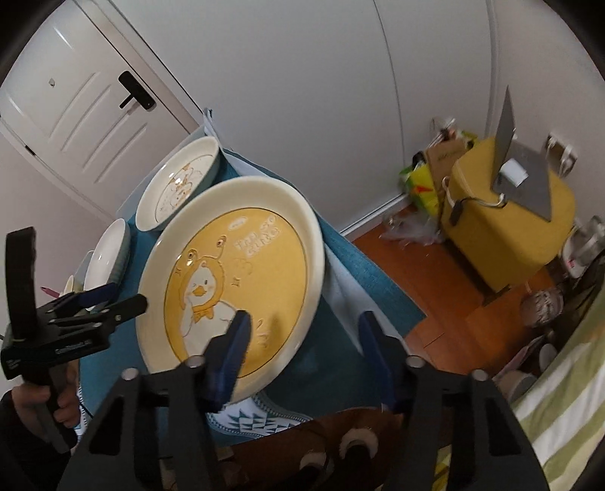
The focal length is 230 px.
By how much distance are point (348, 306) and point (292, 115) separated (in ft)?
1.654

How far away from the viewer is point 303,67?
39.1cm

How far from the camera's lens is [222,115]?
418 millimetres

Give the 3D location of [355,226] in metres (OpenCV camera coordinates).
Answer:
(0.200, -0.117, 0.892)

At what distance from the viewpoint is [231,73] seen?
34.9 cm

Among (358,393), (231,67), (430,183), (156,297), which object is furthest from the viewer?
(430,183)

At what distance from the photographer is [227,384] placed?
7.3 centimetres

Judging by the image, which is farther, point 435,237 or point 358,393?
point 435,237

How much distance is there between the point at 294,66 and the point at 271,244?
45.2 cm

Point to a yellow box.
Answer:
[511,227]

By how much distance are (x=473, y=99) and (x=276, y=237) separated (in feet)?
3.240

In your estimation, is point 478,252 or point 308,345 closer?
point 308,345

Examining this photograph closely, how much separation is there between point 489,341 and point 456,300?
0.673 feet

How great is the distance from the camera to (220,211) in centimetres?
22.2

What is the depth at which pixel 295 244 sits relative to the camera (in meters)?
0.176

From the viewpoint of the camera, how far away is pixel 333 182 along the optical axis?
709 mm

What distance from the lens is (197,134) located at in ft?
1.030

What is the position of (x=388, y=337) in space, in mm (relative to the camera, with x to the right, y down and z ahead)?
(36, 34, 91)
